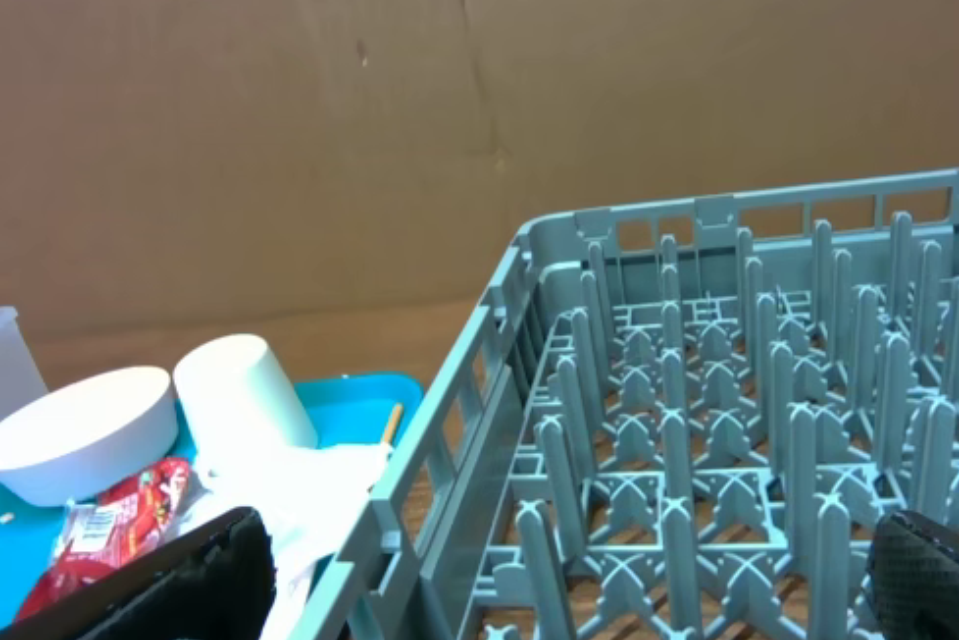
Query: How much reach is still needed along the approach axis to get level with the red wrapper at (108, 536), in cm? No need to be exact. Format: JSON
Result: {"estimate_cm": 20}
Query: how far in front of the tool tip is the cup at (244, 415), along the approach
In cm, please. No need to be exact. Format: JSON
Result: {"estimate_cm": 26}
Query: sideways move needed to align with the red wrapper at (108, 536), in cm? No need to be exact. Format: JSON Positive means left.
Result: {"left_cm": 27}
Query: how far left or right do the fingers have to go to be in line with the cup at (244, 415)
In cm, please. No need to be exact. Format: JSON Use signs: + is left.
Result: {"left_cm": 21}
